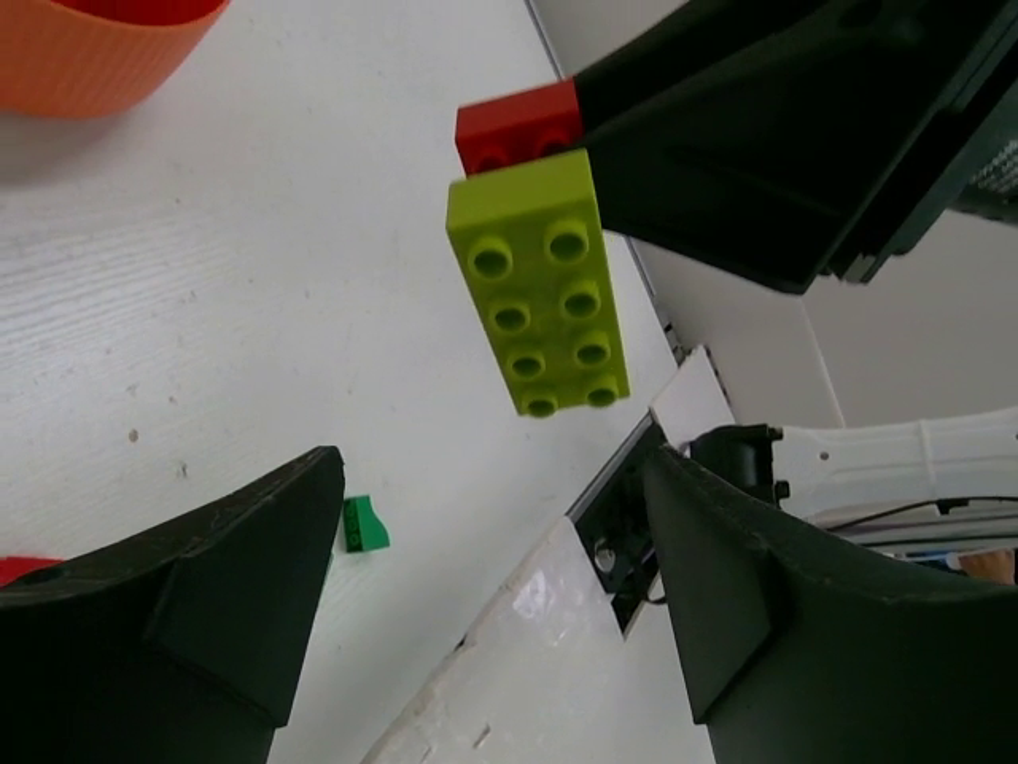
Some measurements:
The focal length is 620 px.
### If you faced the camera, which of your ears, left or right, would be farther from the orange dish at (75, 56)?
Left.

### To tow the orange dish at (75, 56) toward the nearer side edge of the picture, do you pull it left?
Yes.

